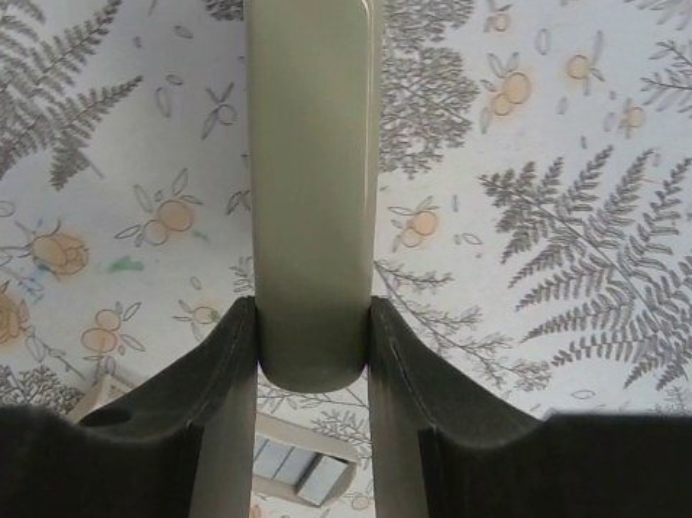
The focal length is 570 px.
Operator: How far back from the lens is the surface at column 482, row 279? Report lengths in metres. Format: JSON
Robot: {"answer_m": 0.240}
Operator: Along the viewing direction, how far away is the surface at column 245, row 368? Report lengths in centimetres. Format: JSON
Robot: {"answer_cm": 9.5}
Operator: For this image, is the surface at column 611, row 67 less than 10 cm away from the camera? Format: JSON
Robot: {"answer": false}
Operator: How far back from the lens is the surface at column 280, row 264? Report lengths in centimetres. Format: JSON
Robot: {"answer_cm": 12.5}
